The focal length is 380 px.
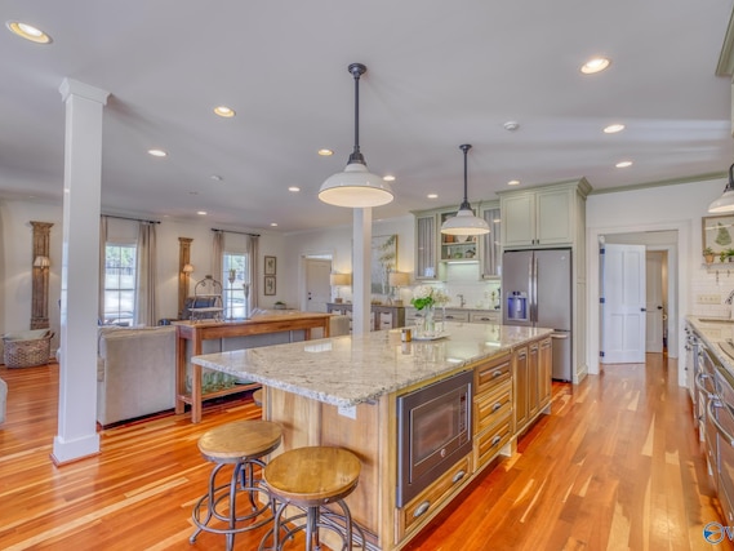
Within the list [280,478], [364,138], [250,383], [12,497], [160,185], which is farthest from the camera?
[160,185]

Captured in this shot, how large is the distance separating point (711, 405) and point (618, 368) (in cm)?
421

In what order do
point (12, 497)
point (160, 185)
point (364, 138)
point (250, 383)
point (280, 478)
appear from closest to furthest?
point (280, 478), point (12, 497), point (364, 138), point (250, 383), point (160, 185)

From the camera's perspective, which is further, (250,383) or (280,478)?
(250,383)

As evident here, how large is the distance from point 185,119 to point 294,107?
38.1 inches

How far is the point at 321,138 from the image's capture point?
137 inches

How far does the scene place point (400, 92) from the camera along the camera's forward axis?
2609 millimetres

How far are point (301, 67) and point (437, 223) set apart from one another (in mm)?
4475

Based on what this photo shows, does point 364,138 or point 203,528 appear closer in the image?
point 203,528

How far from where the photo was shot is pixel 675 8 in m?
1.79

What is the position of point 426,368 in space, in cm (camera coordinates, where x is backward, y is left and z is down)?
(-189, -30, 47)

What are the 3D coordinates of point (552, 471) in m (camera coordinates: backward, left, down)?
(-2.59, -1.28, 1.35)

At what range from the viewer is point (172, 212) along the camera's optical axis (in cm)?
713

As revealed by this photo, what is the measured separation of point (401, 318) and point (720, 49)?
5.33 meters

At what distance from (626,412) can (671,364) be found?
3.16 m

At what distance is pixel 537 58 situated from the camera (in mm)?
2206

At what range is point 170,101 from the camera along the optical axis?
2786 millimetres

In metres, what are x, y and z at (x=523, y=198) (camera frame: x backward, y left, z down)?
(-5.16, -2.14, -1.06)

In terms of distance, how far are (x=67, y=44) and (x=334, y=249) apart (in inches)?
262

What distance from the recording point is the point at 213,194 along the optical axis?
571 cm

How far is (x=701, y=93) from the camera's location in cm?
255

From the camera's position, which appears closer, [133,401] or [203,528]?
[203,528]

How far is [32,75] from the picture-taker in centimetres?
246
